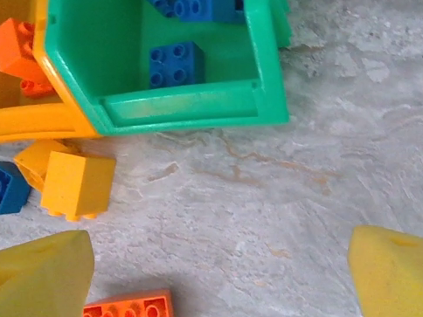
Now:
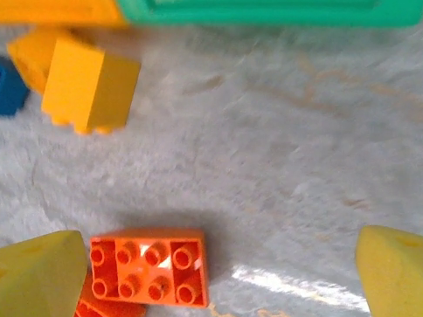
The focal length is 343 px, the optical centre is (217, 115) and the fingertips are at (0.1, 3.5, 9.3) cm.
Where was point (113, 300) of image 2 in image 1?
out of view
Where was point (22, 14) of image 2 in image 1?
[25, 135]
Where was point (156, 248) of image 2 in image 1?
[133, 308]
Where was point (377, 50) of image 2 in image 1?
[278, 136]
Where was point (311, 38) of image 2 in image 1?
[233, 132]
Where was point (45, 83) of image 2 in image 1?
[43, 183]
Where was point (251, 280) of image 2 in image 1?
out of view
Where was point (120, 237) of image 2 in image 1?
[105, 302]
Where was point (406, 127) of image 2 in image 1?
[306, 190]
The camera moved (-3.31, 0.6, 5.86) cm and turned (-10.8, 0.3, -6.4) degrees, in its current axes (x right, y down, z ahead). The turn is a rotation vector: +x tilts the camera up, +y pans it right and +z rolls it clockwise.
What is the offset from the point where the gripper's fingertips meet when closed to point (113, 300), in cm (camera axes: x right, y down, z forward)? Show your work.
Match in image 1: out of view, so can't triangulate
Depth by eye ≈ 17.7 cm
Right of the camera ≈ -5.4 cm
Down from the camera ≈ 9.7 cm
From the fingertips = (right, down, depth) - fingertips = (-5.4, 9.7, 17.7) - (0.1, 3.5, 9.3) = (-5.5, 6.2, 8.4) cm
Would the fingertips close on that exact spot? no
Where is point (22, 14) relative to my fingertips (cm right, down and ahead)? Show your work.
Match in image 1: (25, 135)
Lens distortion: small
Without the rotation = (25, 135) rotated by (10.8, -0.3, 6.4) degrees = (23, 48)
Disparity in y = 48 - 14 = 34 px
Pixels from centre = 48 - 115 = -67 px
Depth = (focal length * move down - pixels from centre * move ahead) / disparity = (343 * 0.6 - (-67) * 5.86) / 34 = (205.8 - (-392.62)) / 34 = 598.42 / 34 = 17.6 cm
Right of the camera ≈ -10.1 cm
Down from the camera ≈ -5.3 cm
From the fingertips = (right, down, depth) - fingertips = (-10.1, -5.3, 17.6) - (0.1, 3.5, 9.3) = (-10.2, -8.8, 8.3) cm
Would the fingertips close on that exact spot? no
